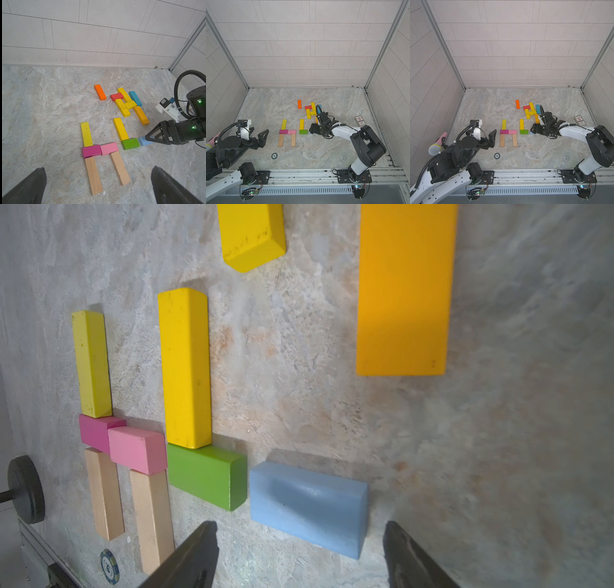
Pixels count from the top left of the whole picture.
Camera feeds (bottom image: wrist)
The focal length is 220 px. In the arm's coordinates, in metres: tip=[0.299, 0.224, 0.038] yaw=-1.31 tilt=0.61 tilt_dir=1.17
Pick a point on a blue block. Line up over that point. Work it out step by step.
Blue block: pixel (307, 508)
Going straight down, the gripper lands at: (308, 518)
Error right in the image ≈ 0.000 m
Error up in the image ≈ 0.005 m
Image right, in the arm's axes = (cos(yaw), sin(yaw)) = (cos(-1.31), sin(-1.31)) = (0.258, -0.966)
Image up, in the arm's axes = (-sin(yaw), cos(yaw)) = (0.966, 0.258)
Move = error right · image right + error up · image up = 0.000 · (0.258, -0.966) + 0.005 · (0.966, 0.258) = (0.005, 0.001) m
New position = tip + move = (0.299, 0.224) + (0.005, 0.001) = (0.304, 0.225) m
Distance to move = √(0.005² + 0.001²) = 0.005 m
Lined up before the move (within 0.02 m)? 0.005 < 0.02, so yes
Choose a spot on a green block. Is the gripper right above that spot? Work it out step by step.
Green block: pixel (205, 478)
Going straight down, the gripper lands at: (308, 518)
Error right in the image ≈ -0.071 m
Error up in the image ≈ 0.005 m
Image right, in the arm's axes = (cos(yaw), sin(yaw)) = (cos(-1.31), sin(-1.31)) = (0.258, -0.966)
Image up, in the arm's axes = (-sin(yaw), cos(yaw)) = (0.966, 0.258)
Move = error right · image right + error up · image up = -0.071 · (0.258, -0.966) + 0.005 · (0.966, 0.258) = (-0.013, 0.070) m
New position = tip + move = (0.299, 0.224) + (-0.013, 0.070) = (0.286, 0.294) m
Distance to move = √((-0.013)² + 0.070²) = 0.071 m
Lined up (within 0.02 m)? 0.071 ≥ 0.02, so no
